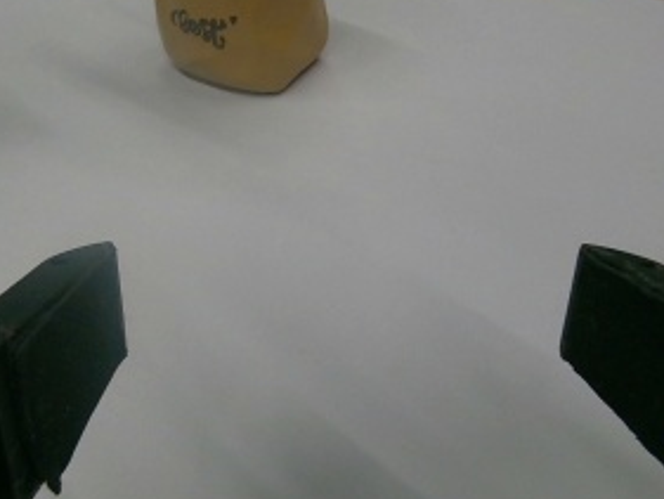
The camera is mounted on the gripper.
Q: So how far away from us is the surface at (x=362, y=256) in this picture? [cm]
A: 18.4 centimetres.
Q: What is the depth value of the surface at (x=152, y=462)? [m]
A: 0.135 metres.
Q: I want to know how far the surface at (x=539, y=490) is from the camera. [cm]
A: 13.4 centimetres.
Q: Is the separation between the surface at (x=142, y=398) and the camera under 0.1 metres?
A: No.
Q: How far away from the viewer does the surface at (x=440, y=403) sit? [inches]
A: 5.8 inches.
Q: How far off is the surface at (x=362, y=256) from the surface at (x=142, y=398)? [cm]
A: 8.6 centimetres.
